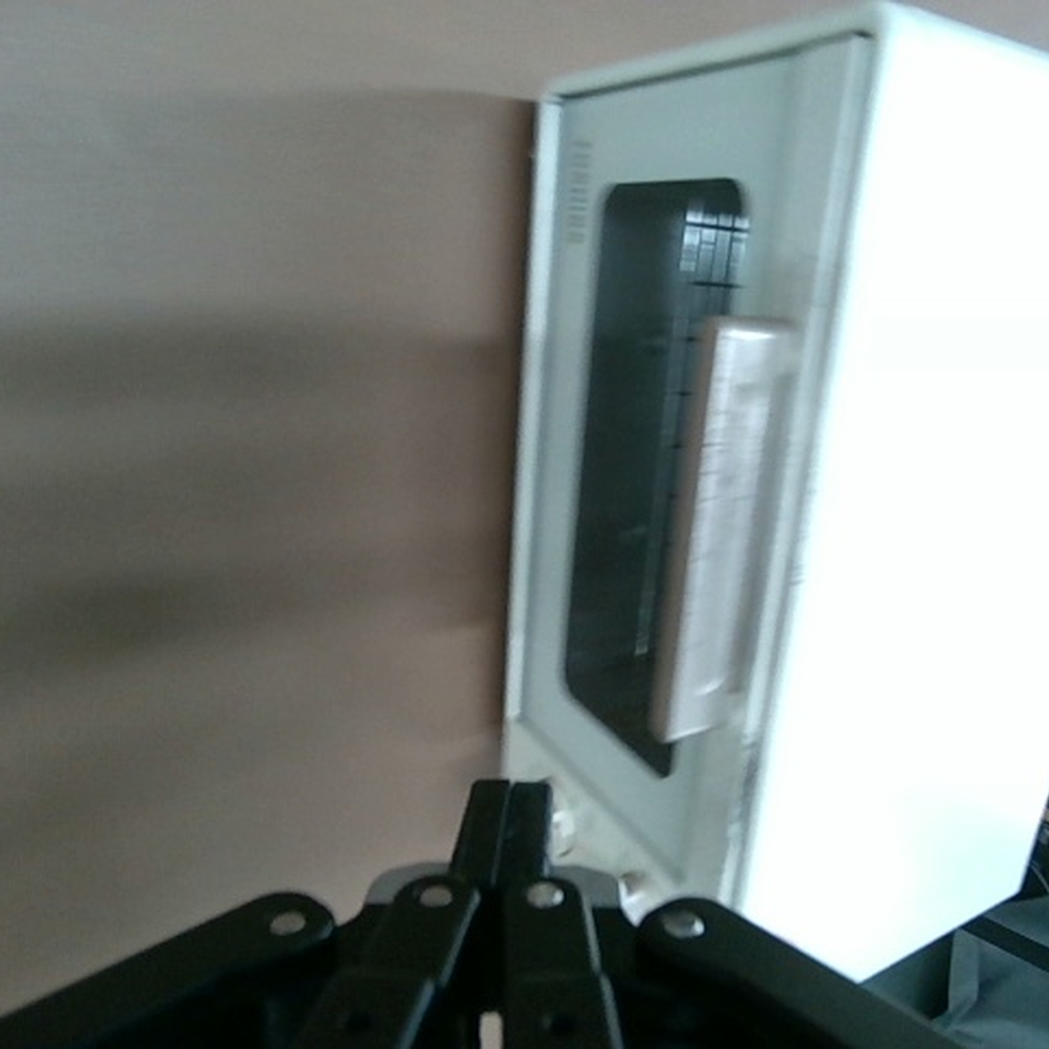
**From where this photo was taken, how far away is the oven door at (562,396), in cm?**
approximately 37.0 cm

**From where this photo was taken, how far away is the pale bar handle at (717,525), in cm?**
approximately 25.5 cm

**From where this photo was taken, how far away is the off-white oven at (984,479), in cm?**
approximately 28.9 cm

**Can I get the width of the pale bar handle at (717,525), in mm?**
approximately 25 mm

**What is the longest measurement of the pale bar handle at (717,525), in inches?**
approximately 5.2 in

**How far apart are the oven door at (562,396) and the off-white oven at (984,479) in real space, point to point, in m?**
approximately 0.172 m

